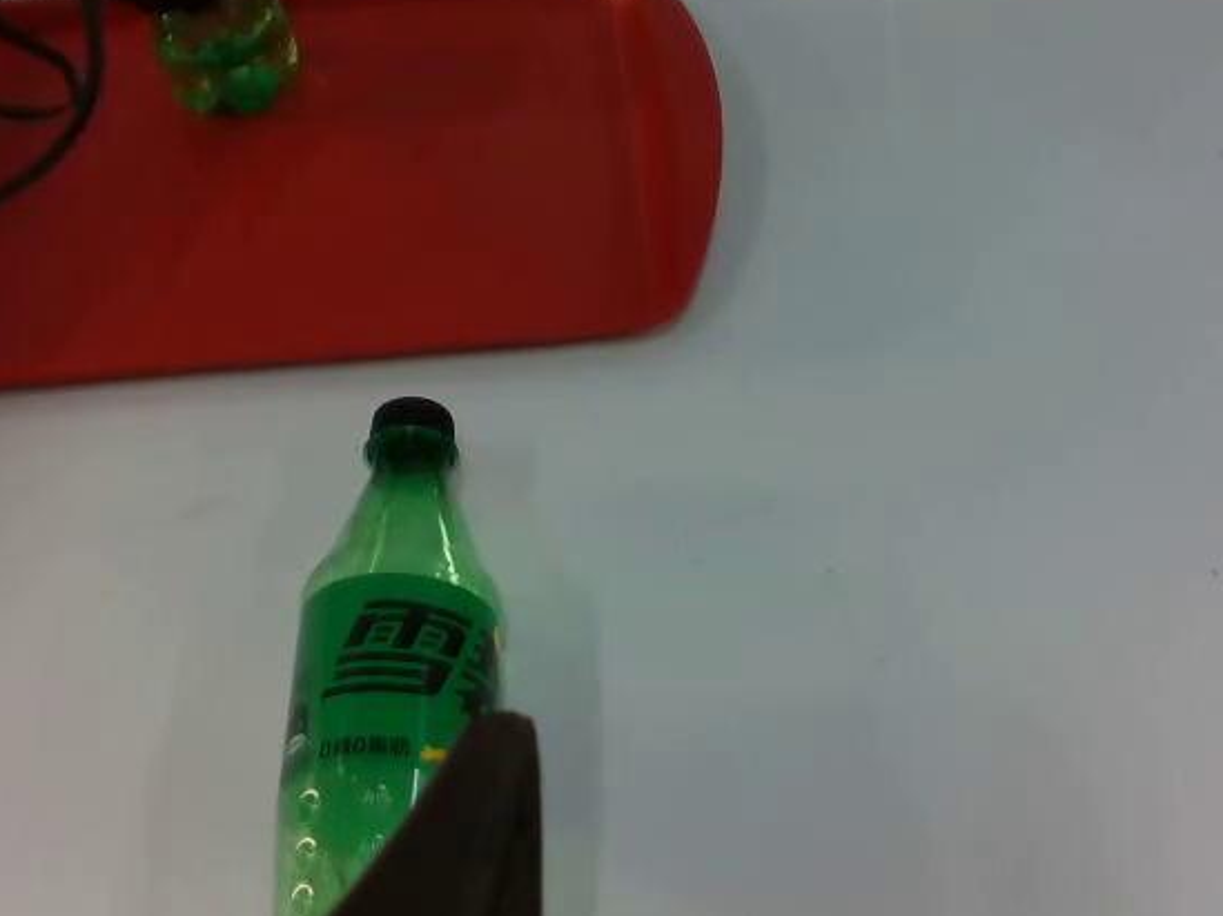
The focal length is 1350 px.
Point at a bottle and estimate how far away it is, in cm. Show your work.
Pixel: (399, 640)
Edge pixels: (297, 657), (499, 683)
Size in the image = sqrt((499 - 297)^2 + (683 - 657)^2) = 204 px
True size: about 5.7 cm
Depth = focal length * true size / size in the image = 1350 * 5.7 / 204 = 37.7 cm
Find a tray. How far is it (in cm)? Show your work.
Pixel: (488, 161)
Edge pixels: (27, 192), (719, 135)
Size in the image = sqrt((719 - 27)^2 + (192 - 135)^2) = 694 px
True size: about 30.2 cm
Depth = focal length * true size / size in the image = 1350 * 30.2 / 694 = 58.7 cm
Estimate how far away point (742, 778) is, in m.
0.411
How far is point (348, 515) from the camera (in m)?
0.481
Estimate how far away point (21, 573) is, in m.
0.472
